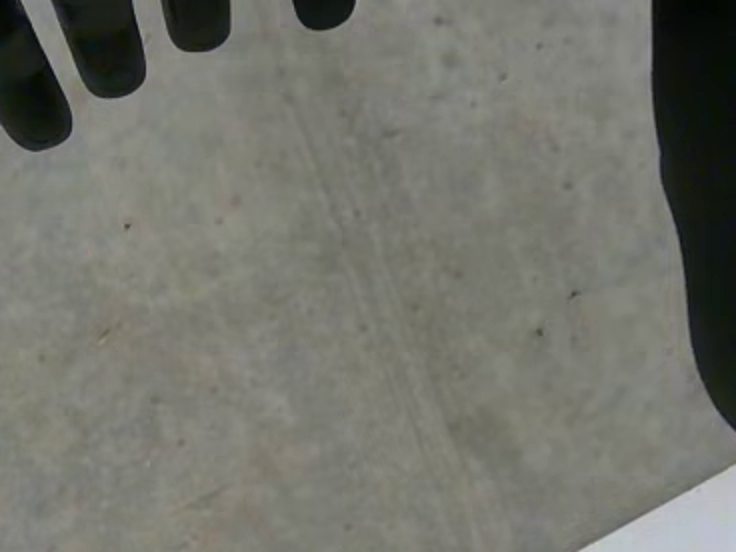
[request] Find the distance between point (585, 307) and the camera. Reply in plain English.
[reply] 570 mm from the camera.
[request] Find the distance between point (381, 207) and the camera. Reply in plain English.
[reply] 532 mm from the camera.
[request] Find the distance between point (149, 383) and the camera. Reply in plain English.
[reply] 475 mm from the camera.
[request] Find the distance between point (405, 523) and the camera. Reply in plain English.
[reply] 514 mm from the camera.
